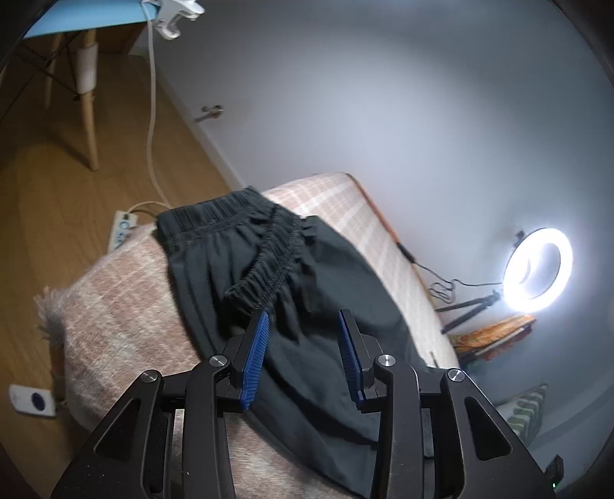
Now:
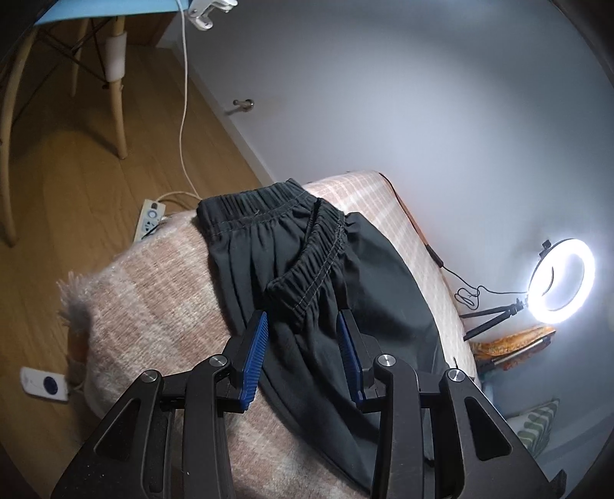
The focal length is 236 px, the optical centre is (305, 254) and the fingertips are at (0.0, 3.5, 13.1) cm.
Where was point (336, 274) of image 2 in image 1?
[293, 278]
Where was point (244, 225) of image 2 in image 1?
[200, 235]
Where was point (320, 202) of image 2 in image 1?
[275, 209]
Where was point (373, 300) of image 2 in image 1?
[333, 302]
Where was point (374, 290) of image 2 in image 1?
[334, 292]
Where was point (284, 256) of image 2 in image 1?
[240, 263]
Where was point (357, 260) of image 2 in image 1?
[314, 264]
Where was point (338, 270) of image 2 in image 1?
[294, 274]
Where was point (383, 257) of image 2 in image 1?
[343, 258]
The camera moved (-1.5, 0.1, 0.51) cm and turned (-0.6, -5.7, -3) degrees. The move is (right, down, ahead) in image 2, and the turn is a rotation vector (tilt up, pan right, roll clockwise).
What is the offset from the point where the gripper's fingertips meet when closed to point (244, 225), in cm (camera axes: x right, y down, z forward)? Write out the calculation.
In image 1: (200, 235)
Lens distortion: too large to triangulate
Estimated depth ≈ 14.1 cm
Right of the camera ≈ -3.8 cm
Down from the camera ≈ -1.8 cm
From the fingertips = (right, down, depth) - fingertips = (-3.8, -1.8, 14.1) - (0.0, 3.5, 13.1) = (-3.8, -5.3, 1.0) cm
Is that point where the fingertips would close? no
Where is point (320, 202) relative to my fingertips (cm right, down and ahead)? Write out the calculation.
In image 1: (275, 209)
Lens distortion: small
Corrected for the turn = (275, 209) rotated by (0.6, 5.7, 3) degrees = (301, 206)
Disparity in x = 301 - 320 = -19 px
Pixels from centre = 301 - 305 = -4 px
Depth = (focal length * move right - pixels from centre * move ahead) / disparity = (236 * (-1.5) - (-4) * 0.51) / (-19) = (-354 - (-2.04)) / (-19) = -351.96 / (-19) = 18.5 cm
Right of the camera = (x - centre x) * depth / focal length = (320 - 305) * 18.5 / 236 = 1.2 cm
Down from the camera = (y - centre y) * depth / focal length = (202 - 254) * 18.5 / 236 = -4.1 cm
From the fingertips = (right, down, depth) - fingertips = (1.2, -4.1, 18.5) - (0.0, 3.5, 13.1) = (1.2, -7.6, 5.4) cm
Is that point where the fingertips would close? no
